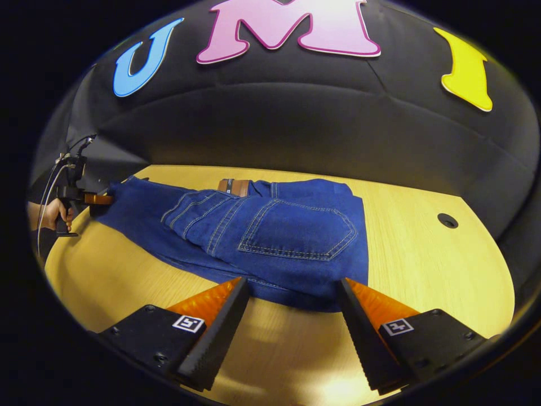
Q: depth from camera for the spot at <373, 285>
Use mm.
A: 166 mm
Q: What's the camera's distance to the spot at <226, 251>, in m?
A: 0.199 m
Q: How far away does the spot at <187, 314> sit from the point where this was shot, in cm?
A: 7.9 cm
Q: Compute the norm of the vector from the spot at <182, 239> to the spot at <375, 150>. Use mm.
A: 389 mm
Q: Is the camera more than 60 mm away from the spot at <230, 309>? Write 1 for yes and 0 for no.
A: 1
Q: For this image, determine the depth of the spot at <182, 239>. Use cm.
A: 22.8 cm
